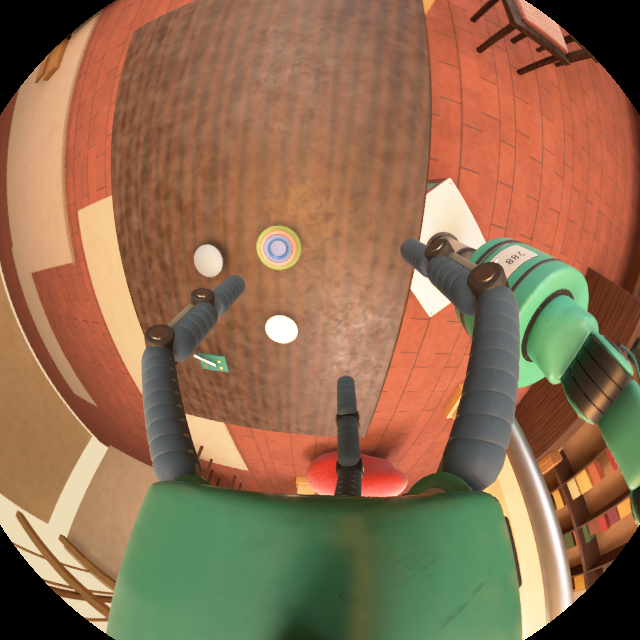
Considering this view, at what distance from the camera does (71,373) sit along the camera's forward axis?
2.483m

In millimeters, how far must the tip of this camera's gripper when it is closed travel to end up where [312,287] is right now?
467

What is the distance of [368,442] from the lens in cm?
236.4

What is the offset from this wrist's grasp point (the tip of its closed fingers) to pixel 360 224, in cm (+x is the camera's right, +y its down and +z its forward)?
(9.3, -23.1, 36.3)

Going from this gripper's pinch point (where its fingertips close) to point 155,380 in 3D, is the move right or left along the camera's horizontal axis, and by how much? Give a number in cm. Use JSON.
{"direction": "left", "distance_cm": 6.6}

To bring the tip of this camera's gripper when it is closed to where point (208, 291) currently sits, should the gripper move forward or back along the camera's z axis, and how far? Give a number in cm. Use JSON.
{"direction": "back", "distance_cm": 4.5}

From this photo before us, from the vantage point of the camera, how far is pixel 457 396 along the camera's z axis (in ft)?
5.903

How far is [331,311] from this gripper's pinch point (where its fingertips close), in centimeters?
49.5

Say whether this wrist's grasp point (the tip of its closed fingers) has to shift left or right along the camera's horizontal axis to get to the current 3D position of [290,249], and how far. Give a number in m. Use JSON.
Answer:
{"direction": "left", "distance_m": 0.081}

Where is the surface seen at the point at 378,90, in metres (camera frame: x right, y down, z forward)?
(0.141, -0.552, 0.339)

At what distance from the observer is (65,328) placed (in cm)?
187.6

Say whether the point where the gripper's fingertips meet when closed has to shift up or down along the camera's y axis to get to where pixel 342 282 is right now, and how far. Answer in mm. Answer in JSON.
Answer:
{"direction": "up", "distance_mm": 95}

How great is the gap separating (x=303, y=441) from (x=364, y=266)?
2416 millimetres

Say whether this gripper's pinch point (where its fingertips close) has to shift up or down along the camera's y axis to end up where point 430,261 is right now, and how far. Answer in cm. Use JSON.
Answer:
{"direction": "up", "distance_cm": 2.2}

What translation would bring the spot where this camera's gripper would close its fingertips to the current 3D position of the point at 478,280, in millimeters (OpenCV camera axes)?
(45, -7, -104)

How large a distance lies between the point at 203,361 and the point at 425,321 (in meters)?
1.403

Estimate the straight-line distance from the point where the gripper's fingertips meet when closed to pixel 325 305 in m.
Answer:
0.486

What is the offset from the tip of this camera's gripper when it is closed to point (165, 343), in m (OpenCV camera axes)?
(-0.072, 0.016, -0.086)

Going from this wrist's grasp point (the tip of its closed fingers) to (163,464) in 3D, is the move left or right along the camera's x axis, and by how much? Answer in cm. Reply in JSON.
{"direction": "left", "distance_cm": 5.1}

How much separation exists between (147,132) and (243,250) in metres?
0.525
